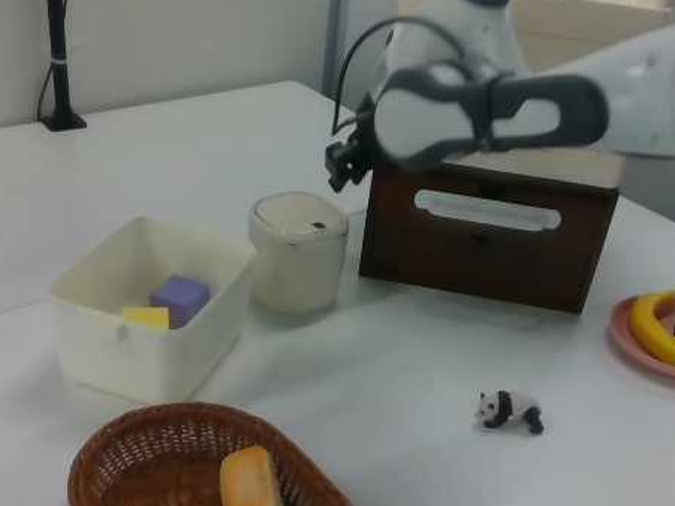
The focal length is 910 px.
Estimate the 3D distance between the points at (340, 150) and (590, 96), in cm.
40.4
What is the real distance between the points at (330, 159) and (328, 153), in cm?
1.5
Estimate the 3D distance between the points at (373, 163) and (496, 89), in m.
0.381
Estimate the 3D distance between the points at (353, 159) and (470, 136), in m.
0.323
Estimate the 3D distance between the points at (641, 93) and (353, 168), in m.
0.461
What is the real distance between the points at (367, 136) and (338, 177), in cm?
7.7
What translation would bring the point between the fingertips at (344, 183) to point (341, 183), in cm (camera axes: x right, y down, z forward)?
-0.5, 0.4, -3.2
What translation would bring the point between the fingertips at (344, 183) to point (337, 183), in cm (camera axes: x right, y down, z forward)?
-1.1, 0.5, -3.6
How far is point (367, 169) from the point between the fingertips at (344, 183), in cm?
3.9
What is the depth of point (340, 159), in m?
1.086
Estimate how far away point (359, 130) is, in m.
1.077
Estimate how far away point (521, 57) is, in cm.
91.5
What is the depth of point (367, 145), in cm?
109.6
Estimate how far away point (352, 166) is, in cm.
113.4
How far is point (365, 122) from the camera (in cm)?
106.3
